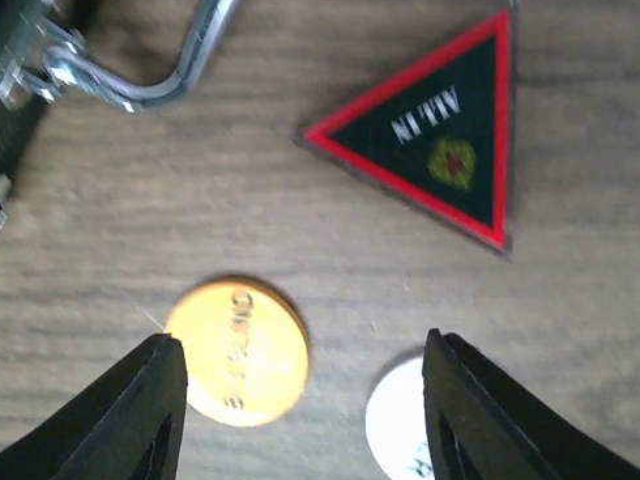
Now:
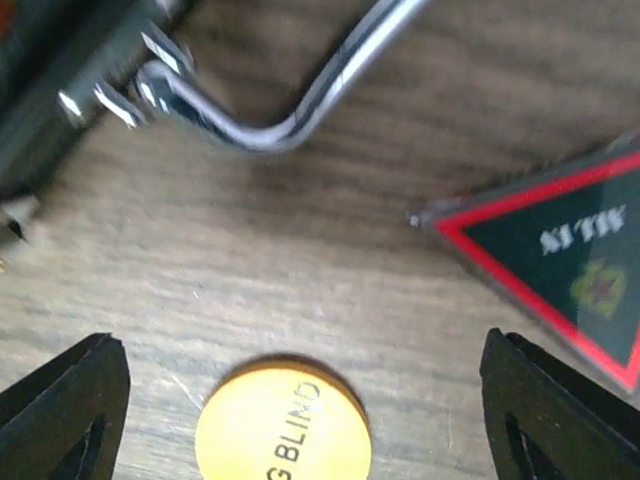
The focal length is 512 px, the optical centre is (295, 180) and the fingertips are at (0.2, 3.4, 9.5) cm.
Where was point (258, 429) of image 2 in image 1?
[211, 341]
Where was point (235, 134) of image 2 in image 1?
[132, 94]
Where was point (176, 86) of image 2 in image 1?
[75, 63]
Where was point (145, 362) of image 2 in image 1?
[118, 302]
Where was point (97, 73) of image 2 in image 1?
[13, 64]
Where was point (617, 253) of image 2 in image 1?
[459, 129]
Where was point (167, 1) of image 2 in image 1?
out of view
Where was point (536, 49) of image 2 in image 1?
out of view
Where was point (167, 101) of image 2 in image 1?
[73, 77]
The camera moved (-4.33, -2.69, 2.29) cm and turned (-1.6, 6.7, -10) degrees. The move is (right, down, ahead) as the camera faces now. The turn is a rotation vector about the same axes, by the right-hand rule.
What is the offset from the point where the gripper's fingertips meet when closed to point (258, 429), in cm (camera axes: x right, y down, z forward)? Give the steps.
Same point in image 1: (211, 341)
Lens distortion: small
With the camera's turn undone = (211, 341) rotated by (1.6, -6.7, 10) degrees = (123, 307)
Shift in x = 123 − 258 = -135 px
Pixels from centre = 123 − 295 = -172 px
Depth = (focal length × move right − pixels from centre × move ahead) / shift = (512 × (-4.33) − (-172) × 2.29) / (-135) = (-2216.96 − (-393.88)) / (-135) = -1823.08 / (-135) = 13.5 cm
Right of the camera = (x − centre x) × depth / focal length = (258 − 295) × 13.5 / 512 = -1.0 cm
Down from the camera = (y − centre y) × depth / focal length = (429 − 180) × 13.5 / 512 = 6.6 cm
From the fingertips = (right, down, depth) − fingertips = (-1.0, 6.6, 13.5) − (0.2, 3.4, 9.5) = (-1.2, 3.2, 4.0) cm
Between the fingers? no
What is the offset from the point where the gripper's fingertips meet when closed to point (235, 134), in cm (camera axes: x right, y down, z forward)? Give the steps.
Same point in image 1: (132, 94)
Lens distortion: small
With the camera's turn undone = (132, 94) rotated by (1.6, -6.7, 10) degrees = (82, 41)
Shift in x = 82 − 235 = -153 px
Pixels from centre = 82 − 295 = -213 px
Depth = (focal length × move right − pixels from centre × move ahead) / shift = (512 × (-4.33) − (-213) × 2.29) / (-153) = (-2216.96 − (-487.77)) / (-153) = -1729.19 / (-153) = 11.3 cm
Right of the camera = (x − centre x) × depth / focal length = (235 − 295) × 11.3 / 512 = -1.3 cm
Down from the camera = (y − centre y) × depth / focal length = (134 − 180) × 11.3 / 512 = -1.0 cm
From the fingertips = (right, down, depth) − fingertips = (-1.3, -1.0, 11.3) − (0.2, 3.4, 9.5) = (-1.5, -4.4, 1.8) cm
Between the fingers? no
